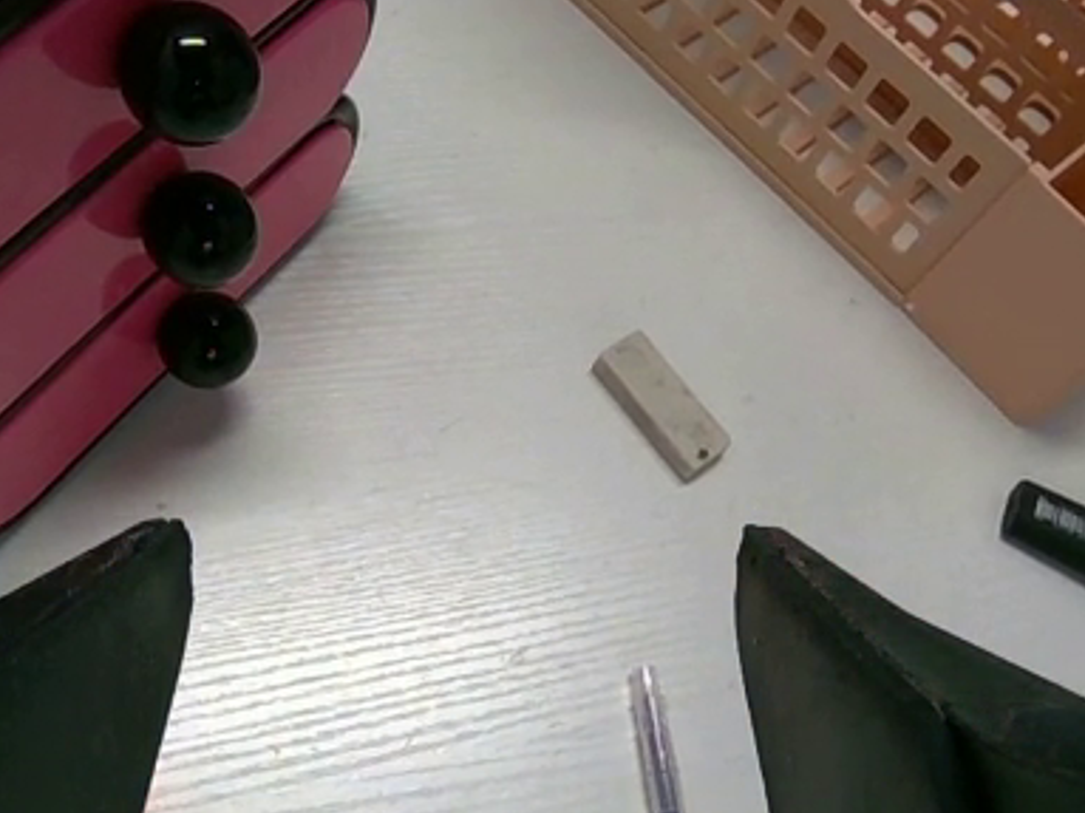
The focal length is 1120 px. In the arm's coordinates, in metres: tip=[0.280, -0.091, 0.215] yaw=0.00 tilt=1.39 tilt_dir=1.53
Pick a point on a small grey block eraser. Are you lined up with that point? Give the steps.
Small grey block eraser: pixel (635, 372)
Where the gripper would land if lowered vertically: (327, 809)
Gap right in the image ≈ 0.097 m
Gap up in the image ≈ 0.151 m
Image right, in the arm's axes = (cos(yaw), sin(yaw)) = (cos(0.00), sin(0.00)) = (1.000, 0.000)
Image up, in the arm's axes = (-sin(yaw), cos(yaw)) = (0.000, 1.000)
Move = gap right × image right + gap up × image up = 0.097 × (1.000, 0.000) + 0.151 × (0.000, 1.000) = (0.097, 0.151) m
Target = tip + move = (0.280, -0.091) + (0.097, 0.151) = (0.377, 0.060) m
Distance to move = √(0.097² + 0.151²) = 0.179 m
Lined up (within 0.02 m)? 0.179 ≥ 0.02, so no
